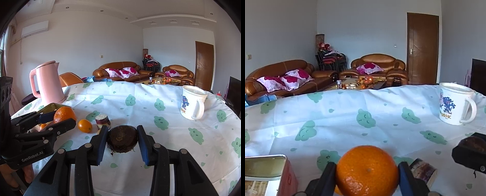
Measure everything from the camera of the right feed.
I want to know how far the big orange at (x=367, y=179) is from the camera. Roughly 90 mm.
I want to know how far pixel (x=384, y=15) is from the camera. Roughly 3899 mm.
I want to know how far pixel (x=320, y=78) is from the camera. Roughly 3218 mm.
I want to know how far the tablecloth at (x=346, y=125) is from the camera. Roughly 362 mm.
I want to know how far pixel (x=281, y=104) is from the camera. Roughly 365 mm.
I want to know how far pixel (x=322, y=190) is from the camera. Roughly 74 mm.
